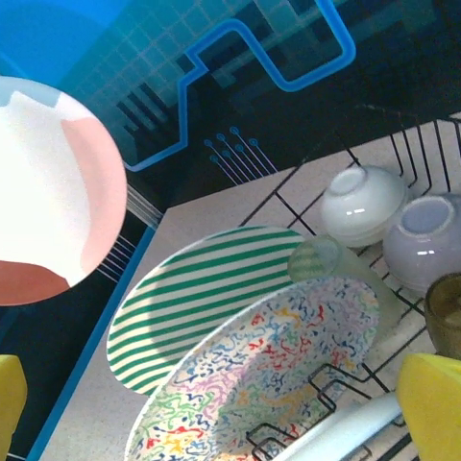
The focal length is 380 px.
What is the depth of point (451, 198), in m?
0.36
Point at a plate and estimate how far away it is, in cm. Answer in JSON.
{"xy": [12, 175], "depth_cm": 42.1}
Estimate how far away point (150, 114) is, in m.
0.77
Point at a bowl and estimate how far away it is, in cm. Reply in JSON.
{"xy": [363, 197], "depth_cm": 44.8}
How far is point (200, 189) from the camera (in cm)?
91.2
